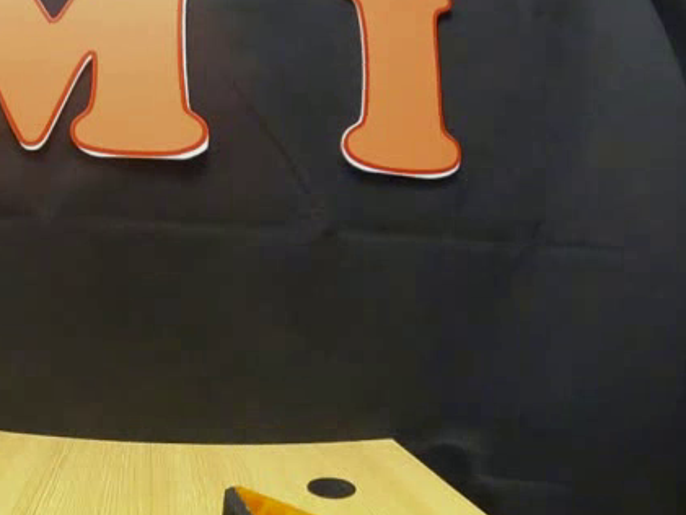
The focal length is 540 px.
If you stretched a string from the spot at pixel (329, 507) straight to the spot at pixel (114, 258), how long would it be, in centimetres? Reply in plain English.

The straight-line distance between the spot at pixel (329, 507) and the spot at pixel (114, 258) is 38.5 centimetres.

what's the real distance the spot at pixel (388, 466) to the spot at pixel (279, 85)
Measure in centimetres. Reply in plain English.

In the real scene, the spot at pixel (388, 466) and the spot at pixel (279, 85) are separated by 51.7 centimetres, point to point.

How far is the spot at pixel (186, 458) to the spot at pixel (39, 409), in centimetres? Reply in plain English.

distance from the spot at pixel (186, 458) to the spot at pixel (39, 409) is roughly 19.4 centimetres

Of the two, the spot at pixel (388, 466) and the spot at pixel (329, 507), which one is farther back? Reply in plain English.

Checking the spot at pixel (388, 466) against the spot at pixel (329, 507), the farther from the camera turns out to be the spot at pixel (388, 466).

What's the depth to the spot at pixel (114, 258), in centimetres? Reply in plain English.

In camera coordinates, the spot at pixel (114, 258) has a depth of 53.0 centimetres.

